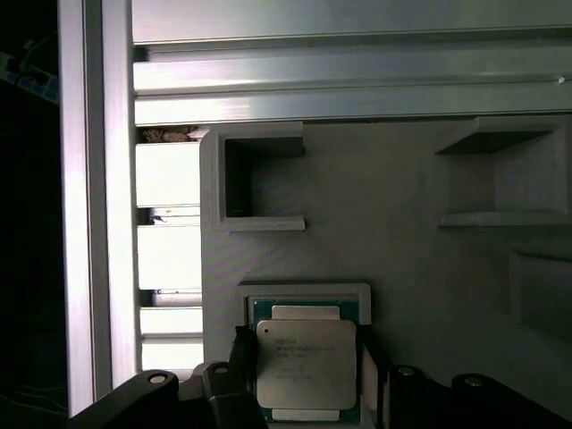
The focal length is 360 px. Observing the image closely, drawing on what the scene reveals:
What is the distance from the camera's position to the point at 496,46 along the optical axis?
16.7 centimetres

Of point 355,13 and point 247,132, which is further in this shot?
point 355,13

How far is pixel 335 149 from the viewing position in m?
0.163

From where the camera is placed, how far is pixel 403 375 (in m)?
0.107

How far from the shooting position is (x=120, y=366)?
0.567 ft

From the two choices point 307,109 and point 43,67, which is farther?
point 43,67

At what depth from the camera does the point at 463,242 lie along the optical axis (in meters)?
0.160

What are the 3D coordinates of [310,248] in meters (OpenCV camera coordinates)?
(0.012, 0.012, 0.163)

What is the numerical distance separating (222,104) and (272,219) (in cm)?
7.7

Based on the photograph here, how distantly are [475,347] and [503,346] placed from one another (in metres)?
0.013

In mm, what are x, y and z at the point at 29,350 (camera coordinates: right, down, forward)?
(-740, 376, 1015)

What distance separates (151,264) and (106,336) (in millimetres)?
43

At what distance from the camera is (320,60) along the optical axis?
0.170 m

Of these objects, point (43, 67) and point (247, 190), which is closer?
point (247, 190)

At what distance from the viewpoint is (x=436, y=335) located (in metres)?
0.161

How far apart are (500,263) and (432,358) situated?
5.3cm

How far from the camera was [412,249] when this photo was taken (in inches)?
6.34

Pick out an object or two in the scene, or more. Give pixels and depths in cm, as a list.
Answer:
- grey holder plate [393, 259]: 16.1 cm
- cpu [306, 362]: 15.0 cm
